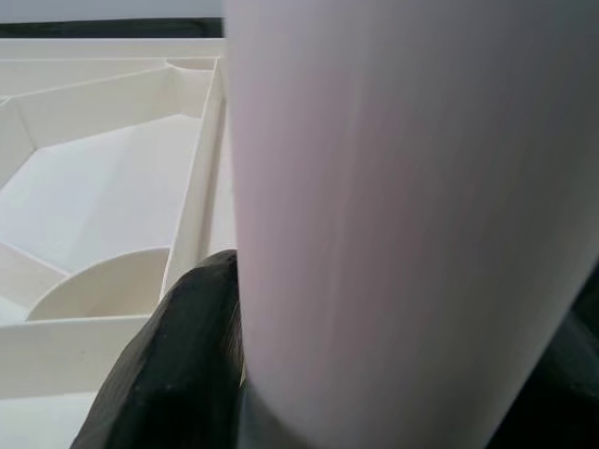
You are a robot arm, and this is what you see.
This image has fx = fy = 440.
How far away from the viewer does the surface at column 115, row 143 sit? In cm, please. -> The depth is 28.4 cm.
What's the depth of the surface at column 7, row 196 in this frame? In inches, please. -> It's roughly 9.7 in from the lens.
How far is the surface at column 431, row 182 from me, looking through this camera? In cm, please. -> It's roughly 4.8 cm from the lens.
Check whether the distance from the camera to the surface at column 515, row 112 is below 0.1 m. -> Yes.
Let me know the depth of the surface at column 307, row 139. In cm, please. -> Its depth is about 5.0 cm.
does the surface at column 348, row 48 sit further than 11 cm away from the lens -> No.
